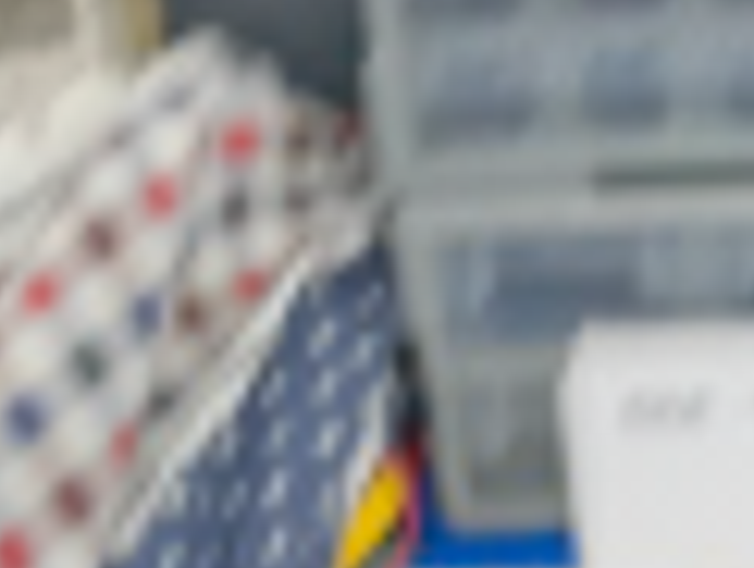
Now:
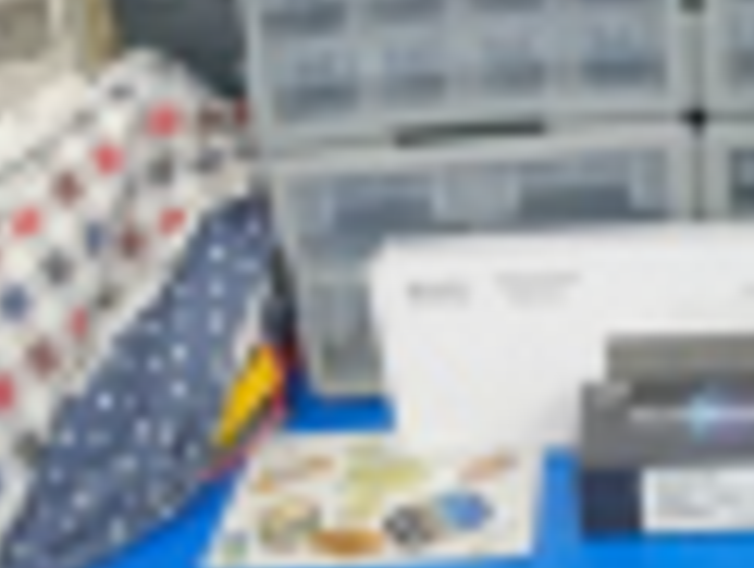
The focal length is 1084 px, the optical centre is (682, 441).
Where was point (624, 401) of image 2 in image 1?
out of view
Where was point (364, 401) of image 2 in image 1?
[527, 536]
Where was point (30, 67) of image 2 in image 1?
[45, 61]
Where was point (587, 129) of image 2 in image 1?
out of view
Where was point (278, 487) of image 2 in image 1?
out of view
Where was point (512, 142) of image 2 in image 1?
out of view
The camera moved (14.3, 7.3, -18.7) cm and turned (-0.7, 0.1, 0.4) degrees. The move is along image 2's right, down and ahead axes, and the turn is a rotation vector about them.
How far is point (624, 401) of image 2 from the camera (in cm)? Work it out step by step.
Match in image 1: out of view, so can't triangulate
Estimated depth ≈ 66.2 cm
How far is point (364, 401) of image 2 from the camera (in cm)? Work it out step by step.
Match in image 1: (527, 536)
Lens distortion: too large to triangulate
Estimated depth ≈ 78.2 cm
